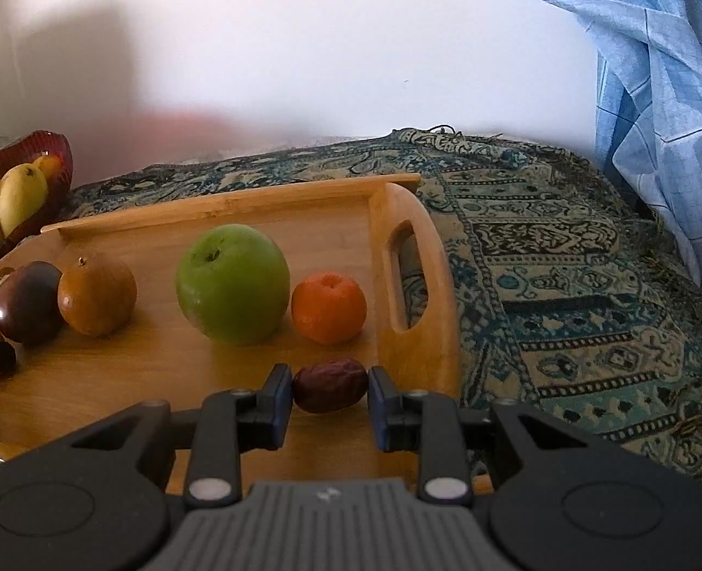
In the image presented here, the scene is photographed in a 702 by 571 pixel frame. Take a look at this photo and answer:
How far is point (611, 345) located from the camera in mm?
194

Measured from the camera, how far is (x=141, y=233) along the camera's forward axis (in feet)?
1.059

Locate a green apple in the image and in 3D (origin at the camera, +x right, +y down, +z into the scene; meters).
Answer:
(233, 283), at (-0.053, -0.001, 0.179)

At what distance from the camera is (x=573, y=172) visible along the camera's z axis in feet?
1.233

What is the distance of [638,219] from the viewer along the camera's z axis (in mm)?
286

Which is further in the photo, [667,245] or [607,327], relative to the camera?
[667,245]

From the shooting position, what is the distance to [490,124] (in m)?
0.547

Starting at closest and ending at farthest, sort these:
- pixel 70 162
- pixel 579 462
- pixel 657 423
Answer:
1. pixel 579 462
2. pixel 657 423
3. pixel 70 162

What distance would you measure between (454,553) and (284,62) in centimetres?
59.2

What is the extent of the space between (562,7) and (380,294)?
1.324 feet

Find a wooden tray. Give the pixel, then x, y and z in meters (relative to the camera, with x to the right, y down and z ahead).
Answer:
(205, 213), at (-0.124, -0.062, 0.327)

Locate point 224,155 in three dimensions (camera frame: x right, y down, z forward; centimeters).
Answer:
(-19.4, -20.1, 58.1)

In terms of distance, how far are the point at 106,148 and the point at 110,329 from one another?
1.734 ft

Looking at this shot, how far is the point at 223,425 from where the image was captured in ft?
0.256

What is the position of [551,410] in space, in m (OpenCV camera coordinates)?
(0.095, 0.059, 0.168)

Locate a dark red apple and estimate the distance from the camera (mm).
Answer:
(27,302), 202 mm

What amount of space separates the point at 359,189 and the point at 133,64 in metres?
0.472

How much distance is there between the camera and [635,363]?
0.597ft

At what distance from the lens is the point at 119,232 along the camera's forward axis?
0.333 m

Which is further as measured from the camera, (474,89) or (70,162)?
(474,89)

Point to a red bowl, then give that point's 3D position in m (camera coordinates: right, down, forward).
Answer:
[58,147], at (-0.403, -0.190, 0.430)

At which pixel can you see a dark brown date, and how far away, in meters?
[330,385], 0.132 meters
